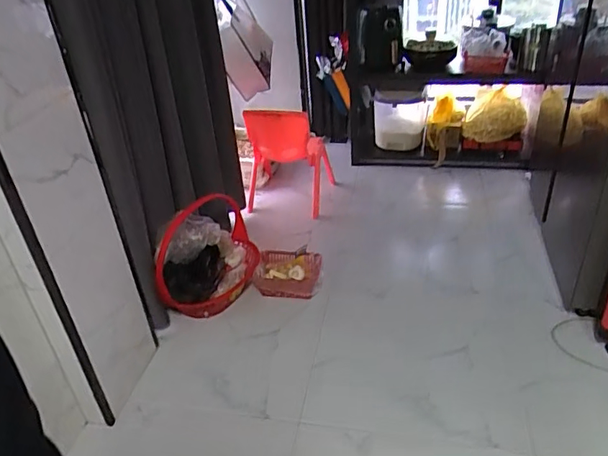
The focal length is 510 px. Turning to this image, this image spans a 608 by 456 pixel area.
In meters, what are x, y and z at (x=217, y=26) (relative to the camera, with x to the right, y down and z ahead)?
(-0.269, -0.627, 1.601)

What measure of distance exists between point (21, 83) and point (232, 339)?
3.021 feet

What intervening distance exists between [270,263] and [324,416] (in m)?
0.53

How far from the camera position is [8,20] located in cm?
90.7

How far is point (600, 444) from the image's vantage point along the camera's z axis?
1199mm

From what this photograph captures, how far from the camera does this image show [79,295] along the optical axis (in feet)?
3.73

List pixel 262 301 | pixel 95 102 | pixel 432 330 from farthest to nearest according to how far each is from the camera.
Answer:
pixel 262 301, pixel 432 330, pixel 95 102

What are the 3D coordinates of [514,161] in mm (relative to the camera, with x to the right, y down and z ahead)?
(823, -261, 2012)

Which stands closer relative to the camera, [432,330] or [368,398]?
[368,398]

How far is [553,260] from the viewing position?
1.84m

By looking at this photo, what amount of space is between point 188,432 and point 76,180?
0.70 meters

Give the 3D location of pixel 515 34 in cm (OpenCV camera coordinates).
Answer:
(73.1, -66.7, 177.4)

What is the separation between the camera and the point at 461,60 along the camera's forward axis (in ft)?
6.14

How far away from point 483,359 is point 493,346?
0.06m

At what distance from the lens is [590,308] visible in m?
1.46

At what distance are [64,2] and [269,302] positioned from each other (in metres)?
0.99

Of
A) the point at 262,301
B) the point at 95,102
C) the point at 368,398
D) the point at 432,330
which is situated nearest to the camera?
the point at 95,102

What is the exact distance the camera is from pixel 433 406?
131.8 cm

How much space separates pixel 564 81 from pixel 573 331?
79.3 centimetres

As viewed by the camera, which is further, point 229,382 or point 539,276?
point 539,276

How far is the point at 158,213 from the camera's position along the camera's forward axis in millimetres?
1577

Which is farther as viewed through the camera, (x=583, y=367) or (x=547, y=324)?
(x=547, y=324)

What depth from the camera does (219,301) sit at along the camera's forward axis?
156.3cm
